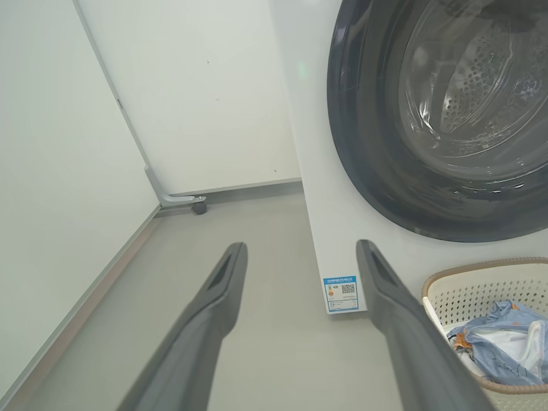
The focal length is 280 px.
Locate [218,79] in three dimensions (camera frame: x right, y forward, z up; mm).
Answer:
(-170, 869, 392)

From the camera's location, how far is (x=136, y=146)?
3.330ft

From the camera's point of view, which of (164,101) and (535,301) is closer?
(535,301)

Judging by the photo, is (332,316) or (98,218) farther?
(98,218)

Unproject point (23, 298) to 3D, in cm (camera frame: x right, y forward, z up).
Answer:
(-54.4, 63.2, -20.3)

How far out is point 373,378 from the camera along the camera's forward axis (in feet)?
1.626

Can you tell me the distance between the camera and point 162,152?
1031 millimetres

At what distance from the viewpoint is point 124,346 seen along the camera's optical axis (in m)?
0.675

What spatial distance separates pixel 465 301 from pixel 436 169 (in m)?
0.283

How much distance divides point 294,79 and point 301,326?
19.95 inches

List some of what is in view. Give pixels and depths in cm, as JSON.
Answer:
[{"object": "door", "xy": [364, 165], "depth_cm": 36.8}]

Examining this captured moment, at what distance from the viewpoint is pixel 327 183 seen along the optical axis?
421 millimetres

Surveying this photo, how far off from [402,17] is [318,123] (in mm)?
149

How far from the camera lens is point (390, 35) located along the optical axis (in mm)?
295

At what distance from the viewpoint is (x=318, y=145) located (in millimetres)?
384

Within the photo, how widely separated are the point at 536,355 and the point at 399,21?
48.5 cm

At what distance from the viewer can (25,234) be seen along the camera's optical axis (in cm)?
64.5
